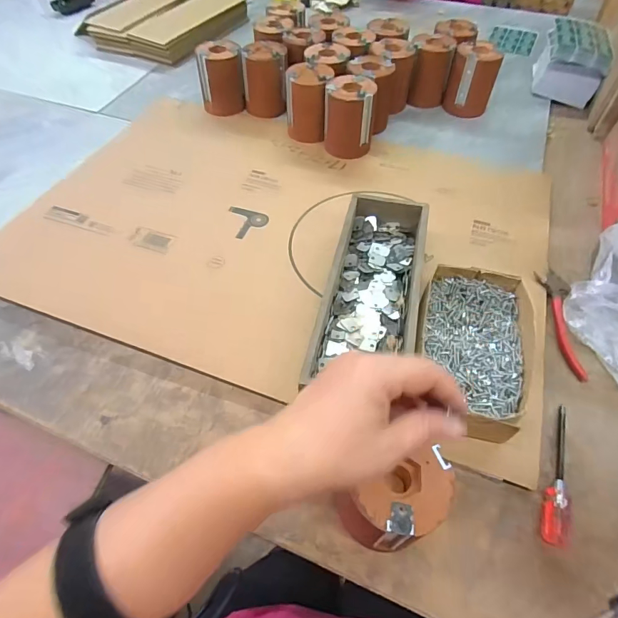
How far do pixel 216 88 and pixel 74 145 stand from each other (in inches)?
10.43

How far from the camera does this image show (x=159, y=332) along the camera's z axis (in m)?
0.48

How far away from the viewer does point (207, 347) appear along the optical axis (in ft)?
1.54

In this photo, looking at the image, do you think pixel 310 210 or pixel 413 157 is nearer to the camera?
pixel 310 210

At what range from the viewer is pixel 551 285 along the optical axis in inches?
19.84

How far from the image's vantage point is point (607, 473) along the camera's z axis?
39.1 centimetres

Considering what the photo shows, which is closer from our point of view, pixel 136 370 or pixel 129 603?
pixel 129 603

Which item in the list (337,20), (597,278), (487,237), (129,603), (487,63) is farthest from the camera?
(337,20)

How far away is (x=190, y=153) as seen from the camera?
2.237ft

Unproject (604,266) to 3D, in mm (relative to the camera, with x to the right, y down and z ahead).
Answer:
(334, -48, 457)

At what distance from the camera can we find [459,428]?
0.740 ft

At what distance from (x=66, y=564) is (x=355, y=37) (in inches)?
32.18

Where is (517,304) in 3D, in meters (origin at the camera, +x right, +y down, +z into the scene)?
(0.232, -0.005, 0.451)

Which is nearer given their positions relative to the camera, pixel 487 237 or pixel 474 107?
pixel 487 237

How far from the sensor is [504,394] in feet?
1.26

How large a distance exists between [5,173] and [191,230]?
0.36m

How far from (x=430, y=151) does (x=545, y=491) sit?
1.774ft

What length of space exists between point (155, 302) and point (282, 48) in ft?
1.65

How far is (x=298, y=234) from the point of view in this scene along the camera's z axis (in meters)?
0.57

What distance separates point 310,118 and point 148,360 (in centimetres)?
46.2

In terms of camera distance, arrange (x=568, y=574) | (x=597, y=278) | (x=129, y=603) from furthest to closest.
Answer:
(x=597, y=278), (x=568, y=574), (x=129, y=603)

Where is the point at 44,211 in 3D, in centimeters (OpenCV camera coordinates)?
(-38.6, -14.2, 58.9)

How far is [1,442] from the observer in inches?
24.84
